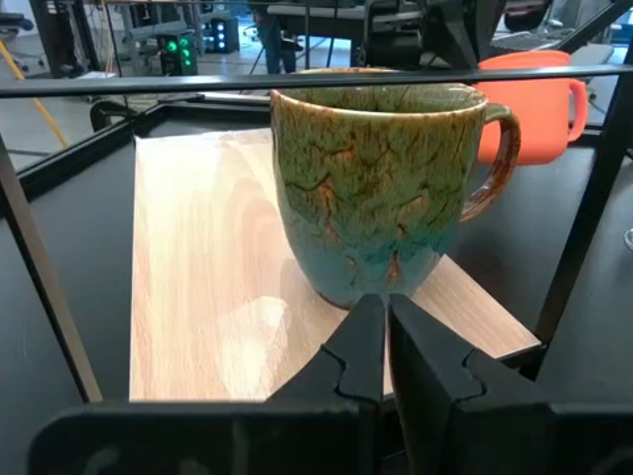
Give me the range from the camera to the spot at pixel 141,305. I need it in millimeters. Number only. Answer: 248
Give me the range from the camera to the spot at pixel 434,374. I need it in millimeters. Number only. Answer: 65
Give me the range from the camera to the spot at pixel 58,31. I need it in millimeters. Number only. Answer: 4742
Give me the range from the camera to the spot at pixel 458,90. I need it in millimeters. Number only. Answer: 223
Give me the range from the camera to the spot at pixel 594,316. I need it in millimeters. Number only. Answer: 309
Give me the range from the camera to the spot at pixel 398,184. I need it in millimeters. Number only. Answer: 178
